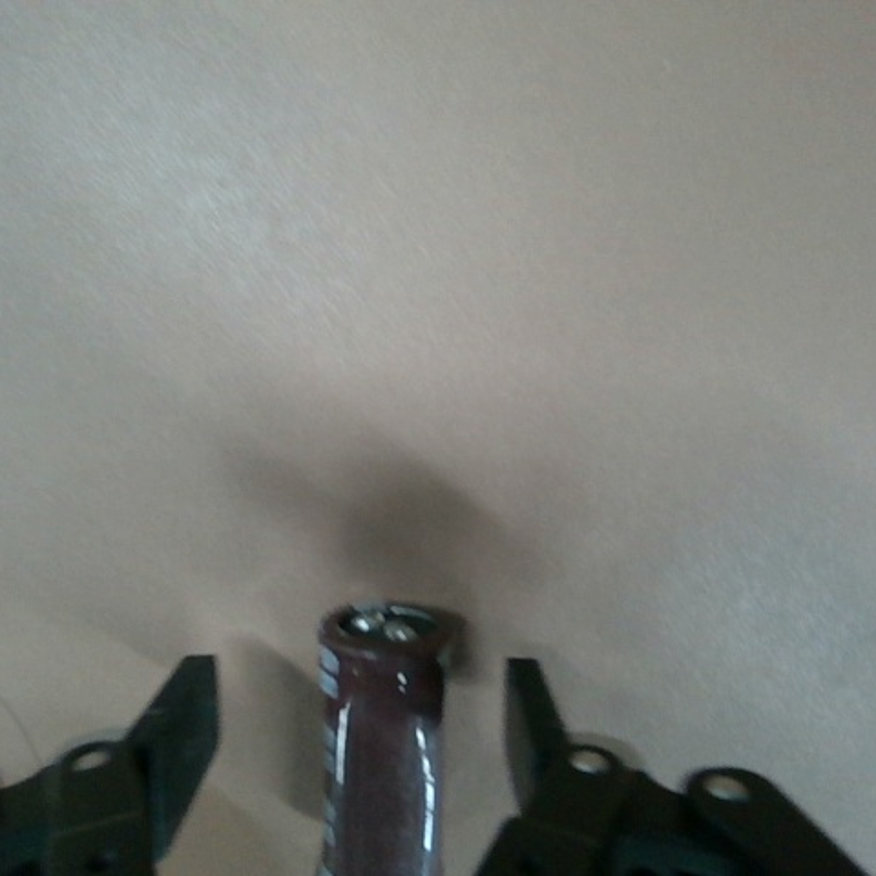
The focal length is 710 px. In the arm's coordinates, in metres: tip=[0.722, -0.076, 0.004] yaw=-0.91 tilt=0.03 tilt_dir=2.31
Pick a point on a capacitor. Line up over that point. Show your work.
Capacitor: pixel (382, 738)
Where the gripper would land: (359, 713)
Error right in the image ~ 0.006 m
Error up in the image ~ 0.006 m (measured parallel to the ground, though from here the point appears below the landing spot)
Image right, in the arm's axes = (cos(yaw), sin(yaw)) = (cos(-0.91), sin(-0.91)) = (0.614, -0.790)
Image up, in the arm's axes = (-sin(yaw), cos(yaw)) = (0.790, 0.614)
Move = error right * image right + error up * image up = 0.006 * (0.614, -0.790) + 0.006 * (0.790, 0.614) = (0.008, -0.001) m
Goal = tip + move = (0.722, -0.076) + (0.008, -0.001) = (0.730, -0.077) m
Distance to move = sqrt(0.008**2 + (-0.001)**2) = 0.008 m
Lined up to begin with (within 0.02 m)? 0.008 < 0.02, so yes
